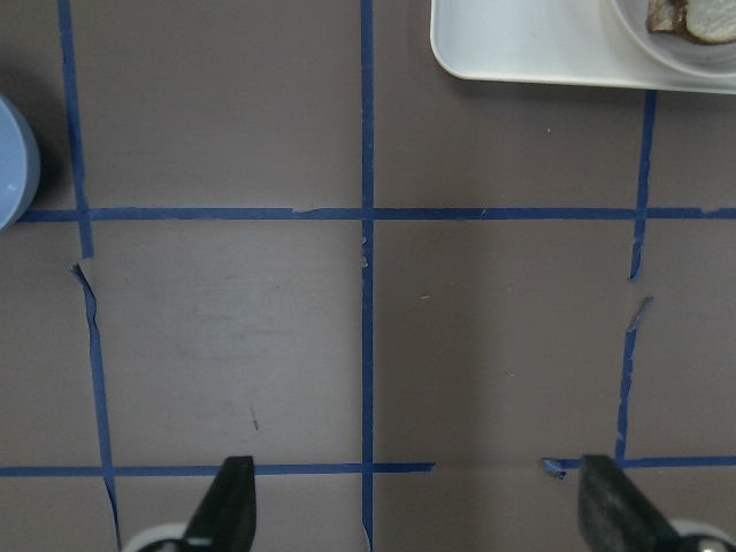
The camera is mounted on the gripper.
To aim at the bread at pixel [704, 22], where should the TCP go, across and up or down? Use a full sentence.
The gripper is lined up with the bread at pixel [704, 22] once it moves 0.241 metres to the right and 0.224 metres up.

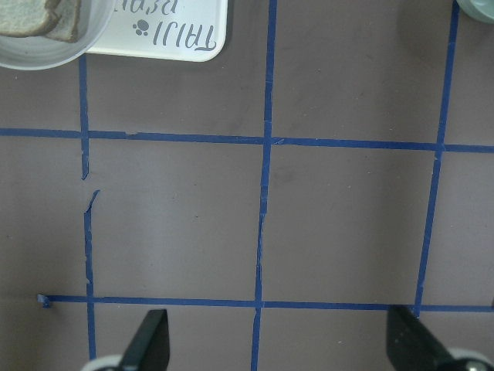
To aim at the bread at pixel [25, 18], where should the TCP go, across and up or down? Use a full sentence.
The gripper is lined up with the bread at pixel [25, 18] once it moves 0.224 metres to the left and 0.194 metres up.

